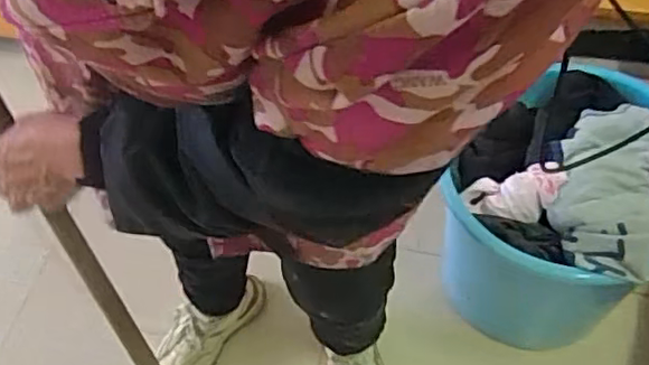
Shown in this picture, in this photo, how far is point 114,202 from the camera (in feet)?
1.476

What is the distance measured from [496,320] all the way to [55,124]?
87.6 cm

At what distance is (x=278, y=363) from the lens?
3.889ft

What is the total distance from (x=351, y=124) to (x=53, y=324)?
42.99 inches

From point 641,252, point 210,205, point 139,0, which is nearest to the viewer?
point 139,0

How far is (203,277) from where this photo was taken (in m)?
0.966

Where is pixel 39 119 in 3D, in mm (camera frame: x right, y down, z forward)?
(-226, -50, 517)

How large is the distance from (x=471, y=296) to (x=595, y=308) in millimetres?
197

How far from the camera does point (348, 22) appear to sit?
0.210 meters

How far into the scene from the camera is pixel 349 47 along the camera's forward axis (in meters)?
0.211

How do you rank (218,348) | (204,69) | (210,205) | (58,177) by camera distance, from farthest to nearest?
(218,348) > (58,177) > (210,205) > (204,69)

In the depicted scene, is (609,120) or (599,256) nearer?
(599,256)

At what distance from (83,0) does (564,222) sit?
2.642ft

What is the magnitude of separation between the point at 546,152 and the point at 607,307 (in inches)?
13.00

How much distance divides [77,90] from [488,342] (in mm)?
929

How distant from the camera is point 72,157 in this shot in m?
0.517

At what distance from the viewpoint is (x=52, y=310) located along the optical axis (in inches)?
47.97

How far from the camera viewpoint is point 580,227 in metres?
0.880

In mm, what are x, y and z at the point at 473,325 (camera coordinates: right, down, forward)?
(263, 253, 1191)

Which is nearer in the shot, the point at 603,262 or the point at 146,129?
the point at 146,129

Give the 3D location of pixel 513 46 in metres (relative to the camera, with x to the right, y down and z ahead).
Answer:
(0.063, -0.046, 0.231)

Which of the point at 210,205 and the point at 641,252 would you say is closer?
the point at 210,205

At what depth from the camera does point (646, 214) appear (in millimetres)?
838
